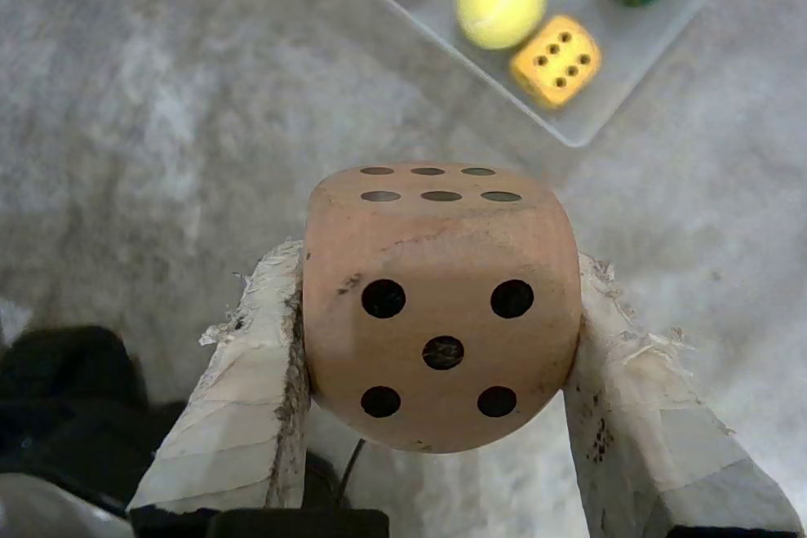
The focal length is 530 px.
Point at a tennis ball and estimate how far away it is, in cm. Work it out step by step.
Location: (503, 24)
Opposite edges: (458, 22), (538, 22)
Size in pixels = 538 - 458 = 80 px
True size ≈ 5.9 cm
Depth = focal length · true size / size in pixels = 530 · 5.9 / 80 = 39.1 cm
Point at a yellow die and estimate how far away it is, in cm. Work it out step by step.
Location: (553, 66)
Opposite edges: (533, 38), (582, 87)
Size in pixels = √((582 - 533)² + (87 - 38)²) = 69 px
True size ≈ 5.2 cm
Depth = focal length · true size / size in pixels = 530 · 5.2 / 69 = 39.9 cm
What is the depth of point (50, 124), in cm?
47.9
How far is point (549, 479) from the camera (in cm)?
57.7
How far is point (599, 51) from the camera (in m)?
0.39
